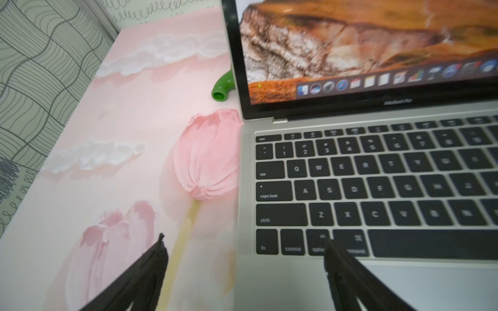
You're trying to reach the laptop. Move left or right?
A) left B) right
B)
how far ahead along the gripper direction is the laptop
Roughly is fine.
4 inches
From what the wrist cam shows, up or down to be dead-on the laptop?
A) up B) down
A)
